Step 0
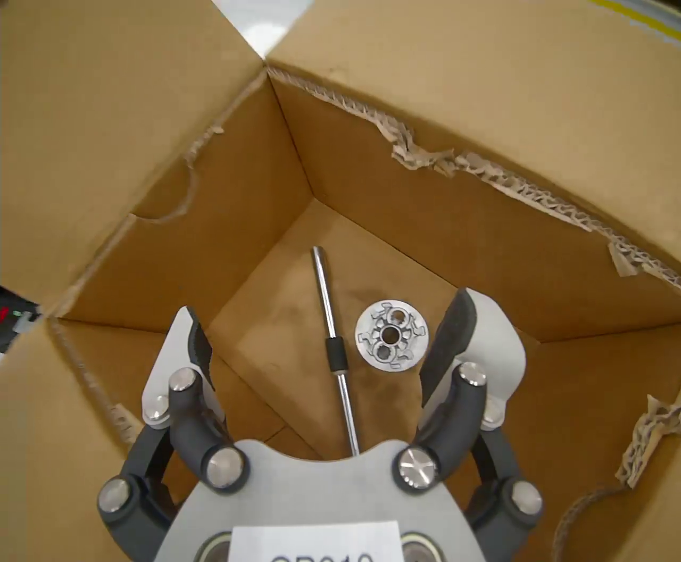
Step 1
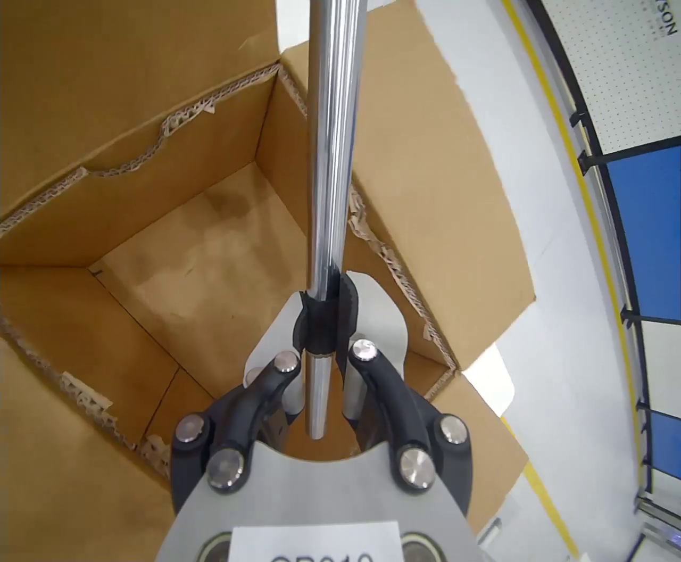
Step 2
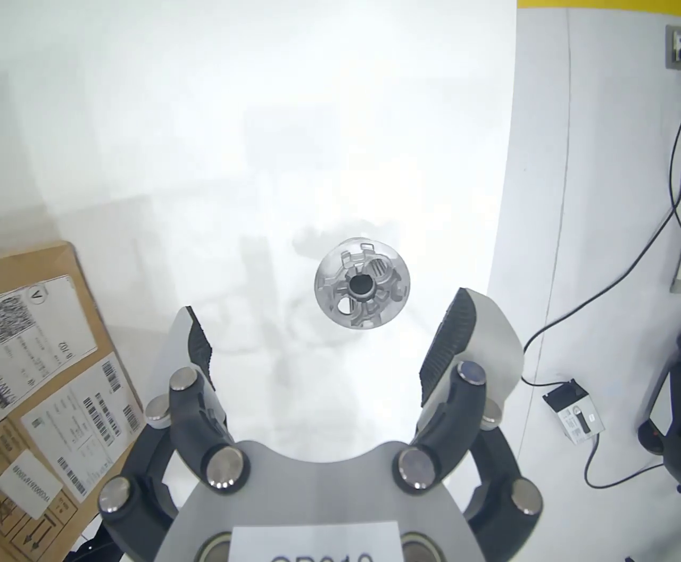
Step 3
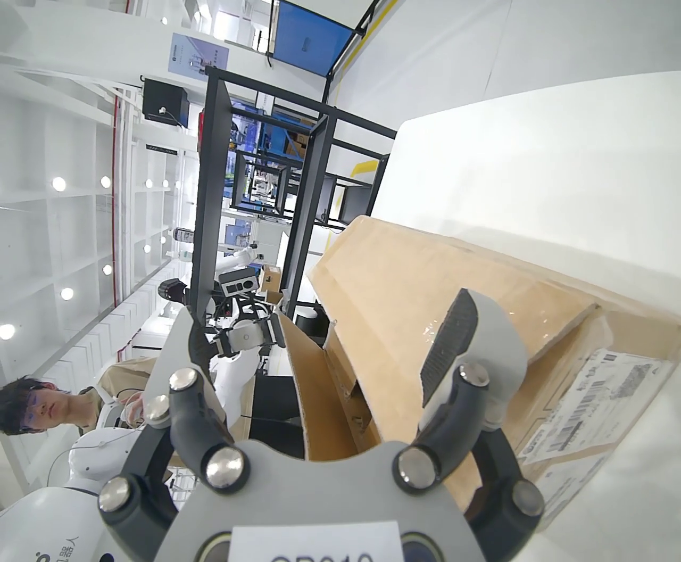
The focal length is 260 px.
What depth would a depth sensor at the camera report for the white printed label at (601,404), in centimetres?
14.2
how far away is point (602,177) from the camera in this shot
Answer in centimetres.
23.5
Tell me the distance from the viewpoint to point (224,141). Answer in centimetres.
87.6
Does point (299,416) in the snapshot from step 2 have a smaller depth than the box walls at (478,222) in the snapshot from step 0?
No
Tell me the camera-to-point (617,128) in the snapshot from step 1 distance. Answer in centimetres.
148.2
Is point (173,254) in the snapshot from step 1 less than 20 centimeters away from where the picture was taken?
No
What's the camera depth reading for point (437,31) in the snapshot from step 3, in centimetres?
159.3
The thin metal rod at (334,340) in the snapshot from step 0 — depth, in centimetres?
25.0
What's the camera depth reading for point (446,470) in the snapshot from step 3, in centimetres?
5.9
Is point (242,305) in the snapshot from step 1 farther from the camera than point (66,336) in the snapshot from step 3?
No
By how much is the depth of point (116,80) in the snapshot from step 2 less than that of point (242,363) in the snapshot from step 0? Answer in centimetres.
10.7
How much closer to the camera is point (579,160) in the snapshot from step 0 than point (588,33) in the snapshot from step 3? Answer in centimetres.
63.4
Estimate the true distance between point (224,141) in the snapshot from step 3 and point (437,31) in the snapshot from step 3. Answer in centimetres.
166.0
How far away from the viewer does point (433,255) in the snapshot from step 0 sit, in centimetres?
23.9
